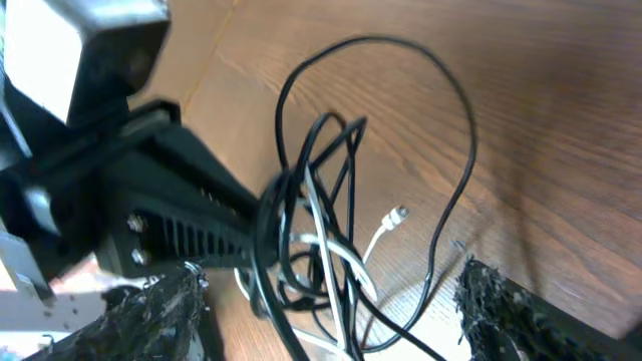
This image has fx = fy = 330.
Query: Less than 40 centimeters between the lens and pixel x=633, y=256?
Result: yes
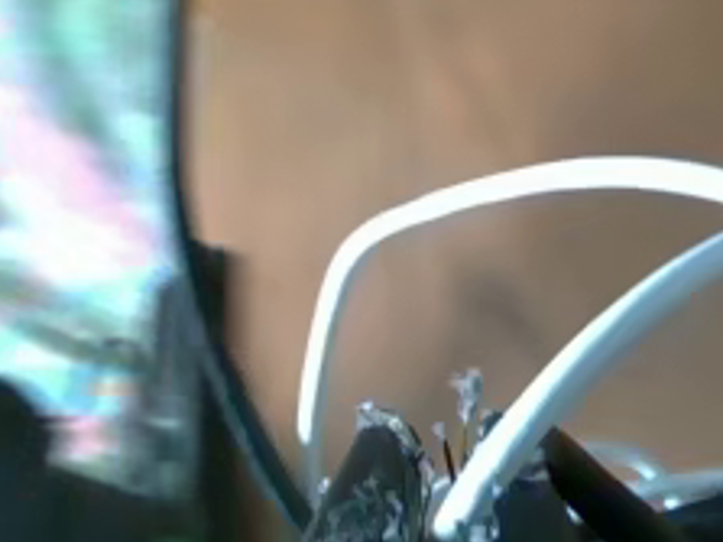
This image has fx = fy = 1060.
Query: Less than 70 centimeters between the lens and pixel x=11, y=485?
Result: yes
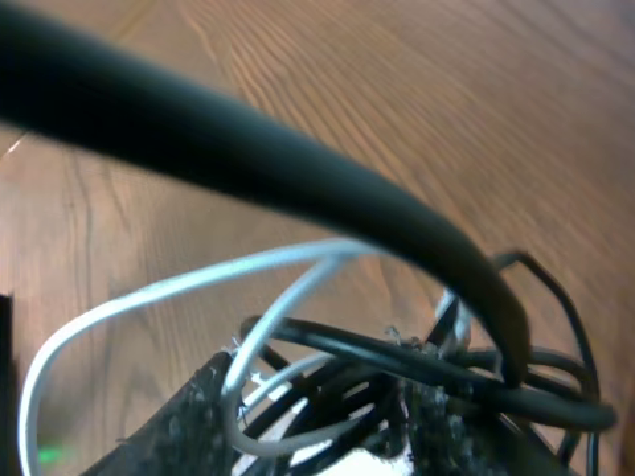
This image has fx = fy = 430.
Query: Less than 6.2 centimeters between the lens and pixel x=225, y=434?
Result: no
